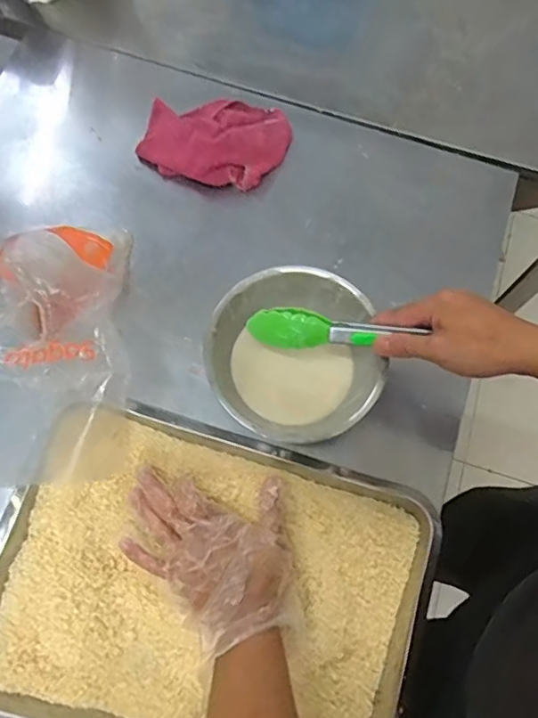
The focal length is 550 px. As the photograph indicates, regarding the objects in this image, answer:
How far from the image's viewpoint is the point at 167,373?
1.941ft

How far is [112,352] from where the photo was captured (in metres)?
0.50

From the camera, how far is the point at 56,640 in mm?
491

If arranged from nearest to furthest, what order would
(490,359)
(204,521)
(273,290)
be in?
1. (490,359)
2. (204,521)
3. (273,290)

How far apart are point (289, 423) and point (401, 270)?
0.773ft

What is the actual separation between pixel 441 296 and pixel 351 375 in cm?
15.0

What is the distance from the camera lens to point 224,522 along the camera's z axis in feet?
1.63

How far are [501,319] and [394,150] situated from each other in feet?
1.10

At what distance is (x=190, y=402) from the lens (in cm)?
57.7

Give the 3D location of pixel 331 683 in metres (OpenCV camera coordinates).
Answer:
(0.057, 0.294, 0.494)

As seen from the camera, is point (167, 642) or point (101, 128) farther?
point (101, 128)

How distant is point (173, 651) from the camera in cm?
50.5

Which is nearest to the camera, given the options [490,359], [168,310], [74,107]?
[490,359]

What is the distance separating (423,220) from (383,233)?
5.3 centimetres

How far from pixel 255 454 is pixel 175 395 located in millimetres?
113

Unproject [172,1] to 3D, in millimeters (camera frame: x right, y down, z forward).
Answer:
(-129, -477, 729)

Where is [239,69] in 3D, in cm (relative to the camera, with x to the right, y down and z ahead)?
(-4.1, -39.5, 74.7)

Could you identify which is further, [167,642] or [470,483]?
[470,483]

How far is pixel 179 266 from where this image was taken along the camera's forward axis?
0.63 m

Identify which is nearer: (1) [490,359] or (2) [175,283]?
(1) [490,359]

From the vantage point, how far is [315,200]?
0.65 meters

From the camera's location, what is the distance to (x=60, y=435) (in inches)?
20.19

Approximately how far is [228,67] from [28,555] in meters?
0.65
